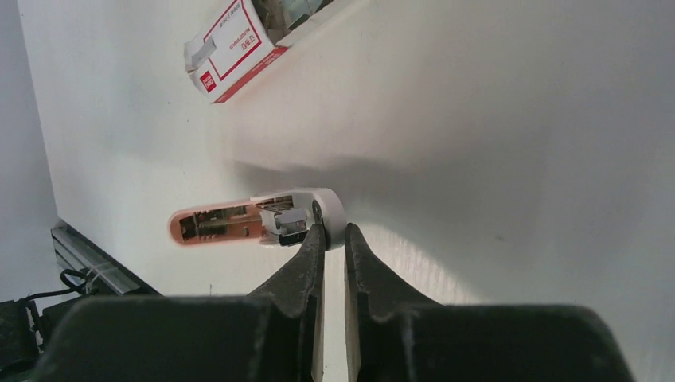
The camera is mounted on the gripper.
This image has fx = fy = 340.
> In 3D, how far are the fingertips from the box at pixel (249, 32)?
1) 71 millimetres
2) 107 millimetres
2
